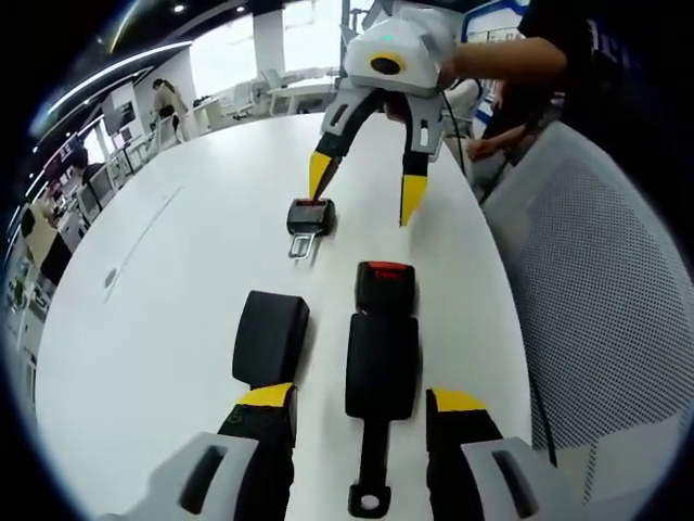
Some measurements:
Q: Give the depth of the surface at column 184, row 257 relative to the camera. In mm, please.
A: 233 millimeters
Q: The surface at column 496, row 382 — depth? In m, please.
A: 0.154 meters
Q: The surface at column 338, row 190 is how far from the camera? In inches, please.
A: 11.8 inches
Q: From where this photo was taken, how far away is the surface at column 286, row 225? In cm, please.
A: 23.9 centimeters
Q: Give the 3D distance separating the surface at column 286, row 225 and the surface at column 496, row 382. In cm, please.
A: 25.9 centimeters
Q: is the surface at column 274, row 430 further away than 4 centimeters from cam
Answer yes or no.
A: Yes
